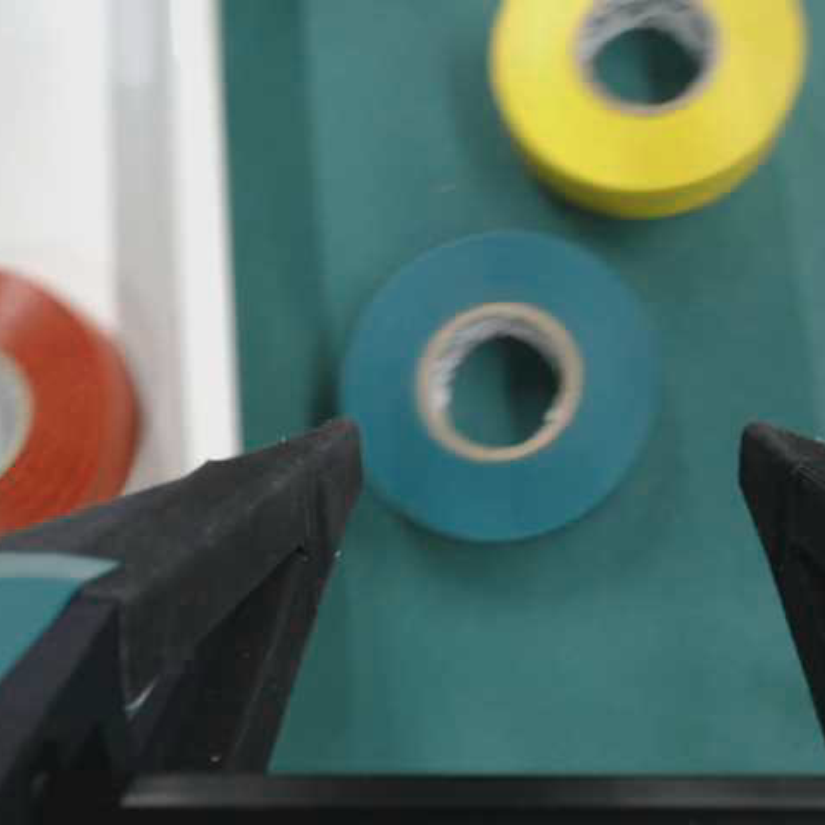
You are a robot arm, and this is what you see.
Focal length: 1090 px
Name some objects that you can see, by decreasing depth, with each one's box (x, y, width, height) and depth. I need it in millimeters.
yellow tape roll: [490, 0, 314, 218], 260 mm
blue tape roll: [342, 232, 316, 308], 247 mm

